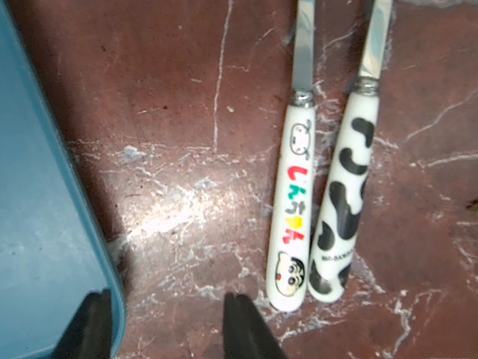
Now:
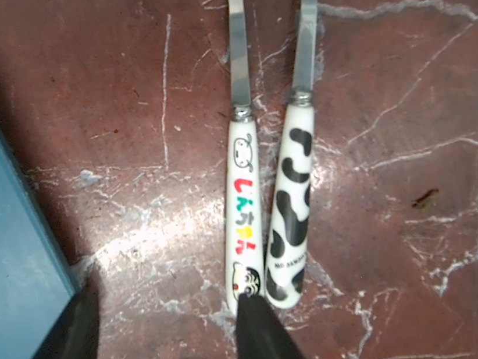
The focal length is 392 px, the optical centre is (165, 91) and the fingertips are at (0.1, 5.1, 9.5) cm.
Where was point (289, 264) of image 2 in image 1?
[337, 258]
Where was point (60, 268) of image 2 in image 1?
[97, 244]
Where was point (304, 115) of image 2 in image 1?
[368, 104]
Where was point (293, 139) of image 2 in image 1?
[355, 129]
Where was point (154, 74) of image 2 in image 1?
[211, 51]
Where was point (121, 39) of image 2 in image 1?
[180, 11]
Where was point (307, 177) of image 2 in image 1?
[365, 169]
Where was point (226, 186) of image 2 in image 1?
[277, 173]
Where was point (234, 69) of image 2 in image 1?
[298, 51]
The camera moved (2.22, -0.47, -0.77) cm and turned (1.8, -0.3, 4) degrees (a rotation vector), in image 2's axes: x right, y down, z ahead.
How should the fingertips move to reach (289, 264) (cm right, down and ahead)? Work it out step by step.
In image 1: (337, 258)
Lens distortion: small
Corrected for the turn = (337, 258) rotated by (-1.8, 0.3, -4) degrees = (354, 260)
Disparity in x = 354 - 289 = 65 px
Pixels from centre = 354 - 165 = 189 px
Depth = (focal length * move right - pixels from centre * move ahead) / disparity = (392 * 2.22 - 189 * (-0.77)) / 65 = (870.24 - (-145.53)) / 65 = 1015.77 / 65 = 15.6 cm
Right of the camera ~ 5.0 cm
Down from the camera ~ 6.5 cm
From the fingertips = (right, down, depth) - fingertips = (5.0, 6.5, 15.6) - (0.1, 5.1, 9.5) = (4.9, 1.4, 6.1) cm
Between the fingers? no
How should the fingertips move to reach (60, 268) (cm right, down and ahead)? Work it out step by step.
In image 1: (97, 244)
Lens distortion: small
Corrected for the turn = (97, 244) rotated by (-1.8, 0.3, -4) degrees = (110, 263)
Disparity in x = 110 - 60 = 50 px
Pixels from centre = 110 - 165 = -55 px
Depth = (focal length * move right - pixels from centre * move ahead) / disparity = (392 * 2.22 - (-55) * (-0.77)) / 50 = (870.24 - 42.35) / 50 = 827.89 / 50 = 16.6 cm
Right of the camera ~ -4.4 cm
Down from the camera ~ 7.0 cm
From the fingertips = (right, down, depth) - fingertips = (-4.4, 7.0, 16.6) - (0.1, 5.1, 9.5) = (-4.5, 1.9, 7.1) cm
Between the fingers? no
